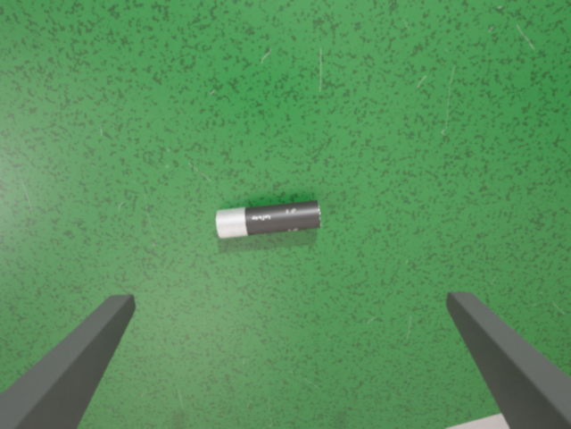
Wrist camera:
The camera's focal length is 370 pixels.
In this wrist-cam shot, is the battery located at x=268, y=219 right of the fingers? No
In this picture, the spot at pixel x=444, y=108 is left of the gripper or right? Right
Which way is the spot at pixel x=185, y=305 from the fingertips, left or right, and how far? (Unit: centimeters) 7.8 cm left
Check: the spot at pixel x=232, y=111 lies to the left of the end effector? Yes
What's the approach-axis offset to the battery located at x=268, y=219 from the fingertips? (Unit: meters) 0.116 m
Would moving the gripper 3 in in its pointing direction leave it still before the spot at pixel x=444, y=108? Yes
